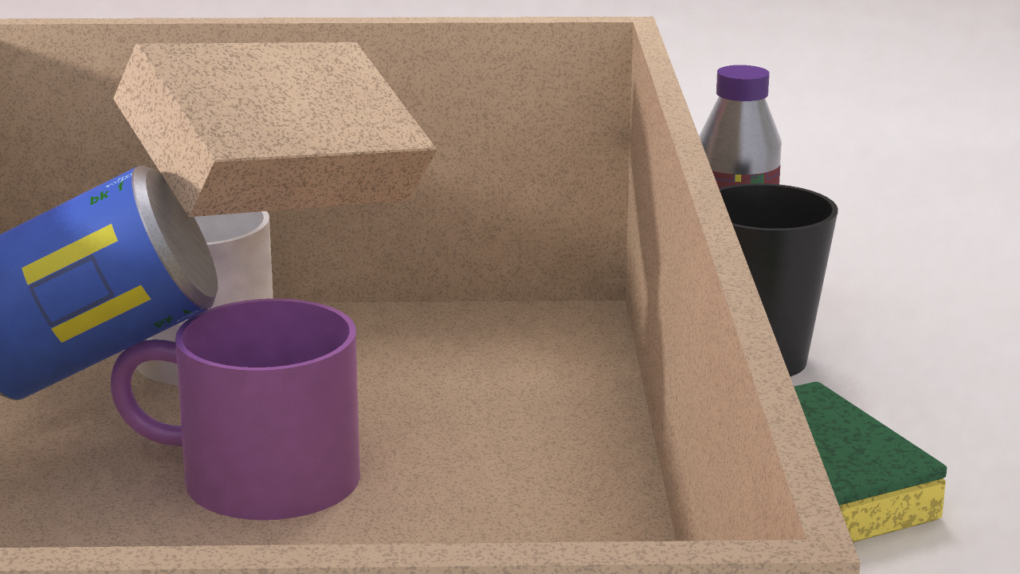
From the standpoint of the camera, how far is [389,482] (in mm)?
926

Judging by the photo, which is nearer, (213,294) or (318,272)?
(213,294)

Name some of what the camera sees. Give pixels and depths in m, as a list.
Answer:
- mug (258, 414): 0.872 m

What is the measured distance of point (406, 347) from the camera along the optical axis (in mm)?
1074

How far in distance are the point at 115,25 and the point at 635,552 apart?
0.627 meters

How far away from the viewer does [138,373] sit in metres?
1.040

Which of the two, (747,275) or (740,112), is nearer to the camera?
(747,275)

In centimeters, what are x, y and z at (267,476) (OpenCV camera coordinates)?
(-11.1, 8.6, 88.4)

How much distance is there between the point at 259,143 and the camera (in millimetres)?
909

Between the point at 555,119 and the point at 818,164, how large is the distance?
0.344 meters

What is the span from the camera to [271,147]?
2.986 feet

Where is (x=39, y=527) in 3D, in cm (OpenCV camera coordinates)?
(-21.5, 11.0, 88.5)

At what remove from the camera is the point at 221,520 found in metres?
0.891

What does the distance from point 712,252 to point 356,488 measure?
0.834 ft

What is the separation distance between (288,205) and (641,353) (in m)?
0.218

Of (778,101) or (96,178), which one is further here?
(778,101)

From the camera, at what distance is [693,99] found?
5.010 feet

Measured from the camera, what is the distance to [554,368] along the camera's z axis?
3.438 feet
